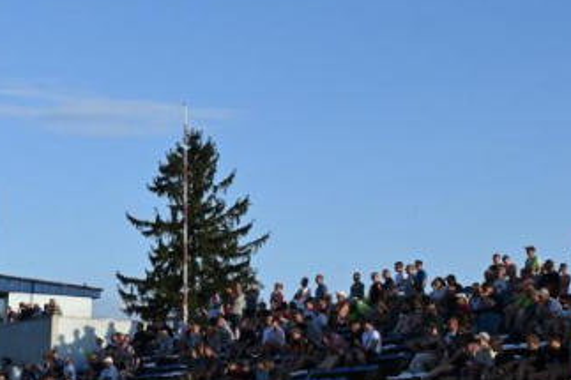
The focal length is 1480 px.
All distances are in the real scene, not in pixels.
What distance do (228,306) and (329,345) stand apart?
8.00m

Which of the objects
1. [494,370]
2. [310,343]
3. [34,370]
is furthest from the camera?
[34,370]

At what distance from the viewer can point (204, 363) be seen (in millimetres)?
29319

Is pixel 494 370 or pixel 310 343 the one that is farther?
pixel 310 343

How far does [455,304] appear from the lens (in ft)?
83.5

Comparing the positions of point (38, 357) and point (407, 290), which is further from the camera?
point (38, 357)

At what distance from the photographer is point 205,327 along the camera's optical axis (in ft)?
109

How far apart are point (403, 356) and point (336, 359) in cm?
136

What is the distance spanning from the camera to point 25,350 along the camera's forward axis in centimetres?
3954

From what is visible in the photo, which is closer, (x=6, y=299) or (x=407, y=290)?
(x=407, y=290)

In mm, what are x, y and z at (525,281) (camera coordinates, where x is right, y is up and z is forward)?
(3865, -1475, 23971)

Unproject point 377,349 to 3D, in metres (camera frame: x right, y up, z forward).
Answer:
(1.59, -2.75, 25.78)

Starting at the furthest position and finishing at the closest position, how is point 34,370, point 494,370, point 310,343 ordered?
point 34,370 → point 310,343 → point 494,370

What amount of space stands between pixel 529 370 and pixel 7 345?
888 inches

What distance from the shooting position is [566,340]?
20891 mm

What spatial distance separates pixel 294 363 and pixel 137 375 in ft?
25.4

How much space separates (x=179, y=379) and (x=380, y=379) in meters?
5.67

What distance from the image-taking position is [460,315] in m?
24.3

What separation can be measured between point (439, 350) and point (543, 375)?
10.9 ft

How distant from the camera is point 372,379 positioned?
979 inches

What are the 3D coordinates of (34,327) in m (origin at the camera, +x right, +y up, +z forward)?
(-6.66, -3.66, 39.39)

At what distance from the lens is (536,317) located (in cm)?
2259

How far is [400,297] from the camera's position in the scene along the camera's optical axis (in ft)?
92.2
